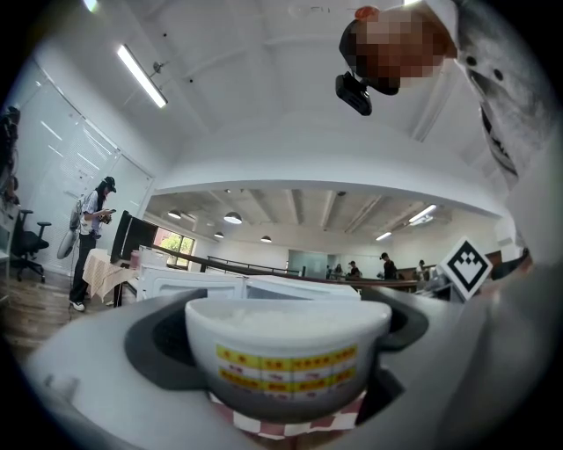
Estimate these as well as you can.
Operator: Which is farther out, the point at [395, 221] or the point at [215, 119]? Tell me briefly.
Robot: The point at [395, 221] is farther.
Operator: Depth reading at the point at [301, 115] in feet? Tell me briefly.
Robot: Estimated at 7.1 ft.
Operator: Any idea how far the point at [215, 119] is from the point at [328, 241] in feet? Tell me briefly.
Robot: 19.6 ft
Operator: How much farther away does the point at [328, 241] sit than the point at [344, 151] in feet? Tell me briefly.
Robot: Just about 13.9 ft.
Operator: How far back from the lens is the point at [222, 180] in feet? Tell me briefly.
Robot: It's 6.2 ft away.
